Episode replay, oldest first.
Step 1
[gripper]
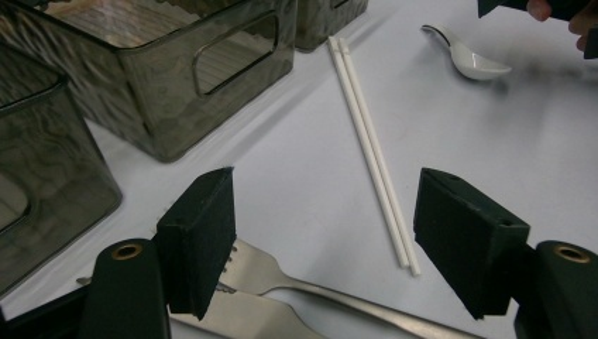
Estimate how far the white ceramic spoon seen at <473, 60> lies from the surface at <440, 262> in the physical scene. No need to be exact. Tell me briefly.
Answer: 27 cm
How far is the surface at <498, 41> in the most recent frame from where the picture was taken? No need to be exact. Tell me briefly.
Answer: Somewhere near 35 cm.
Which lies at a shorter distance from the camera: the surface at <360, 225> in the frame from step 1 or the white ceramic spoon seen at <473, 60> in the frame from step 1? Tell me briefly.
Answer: Looks like the surface at <360, 225> in the frame from step 1.
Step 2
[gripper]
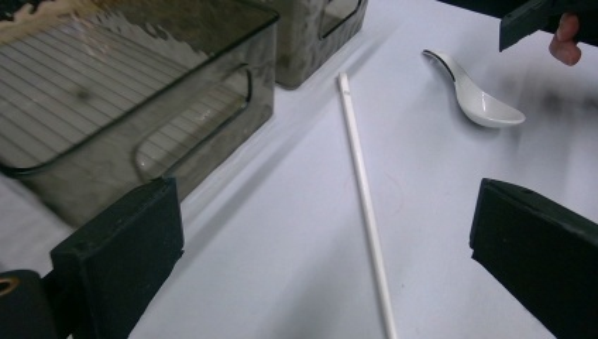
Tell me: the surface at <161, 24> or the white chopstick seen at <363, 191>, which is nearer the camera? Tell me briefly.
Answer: The white chopstick seen at <363, 191>, I think.
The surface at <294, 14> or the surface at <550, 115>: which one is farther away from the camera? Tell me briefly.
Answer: the surface at <550, 115>
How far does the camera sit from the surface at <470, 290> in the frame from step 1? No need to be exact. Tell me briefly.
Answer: About 7 cm.
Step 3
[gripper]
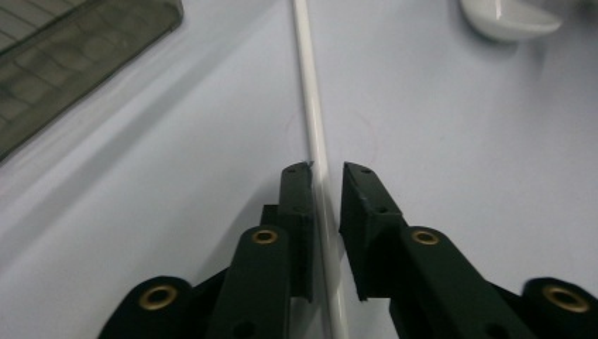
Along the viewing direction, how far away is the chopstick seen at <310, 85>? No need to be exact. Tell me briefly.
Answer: The depth is 14 cm.
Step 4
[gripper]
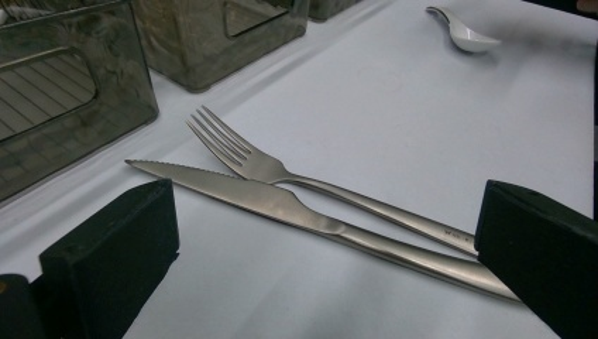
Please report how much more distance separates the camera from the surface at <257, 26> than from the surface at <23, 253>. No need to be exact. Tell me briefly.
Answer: The surface at <257, 26> is farther by 11 cm.
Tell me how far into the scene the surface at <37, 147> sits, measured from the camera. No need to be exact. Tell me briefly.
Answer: It's roughly 15 cm from the lens.
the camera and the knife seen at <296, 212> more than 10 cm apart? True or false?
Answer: true
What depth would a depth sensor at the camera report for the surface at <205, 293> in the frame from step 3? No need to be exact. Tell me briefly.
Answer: About 6 cm.
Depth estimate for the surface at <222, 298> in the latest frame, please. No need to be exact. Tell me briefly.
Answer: Its depth is about 14 cm.
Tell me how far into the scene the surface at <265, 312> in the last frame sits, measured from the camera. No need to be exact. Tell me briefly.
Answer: 13 cm.
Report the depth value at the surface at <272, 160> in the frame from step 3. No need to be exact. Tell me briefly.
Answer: The depth is 12 cm.
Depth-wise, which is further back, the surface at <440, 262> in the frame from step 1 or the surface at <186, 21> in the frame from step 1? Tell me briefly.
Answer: The surface at <186, 21> in the frame from step 1 is the farther one.
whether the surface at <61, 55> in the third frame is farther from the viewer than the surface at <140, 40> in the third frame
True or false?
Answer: false
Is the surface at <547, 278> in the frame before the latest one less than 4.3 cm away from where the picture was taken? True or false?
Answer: false
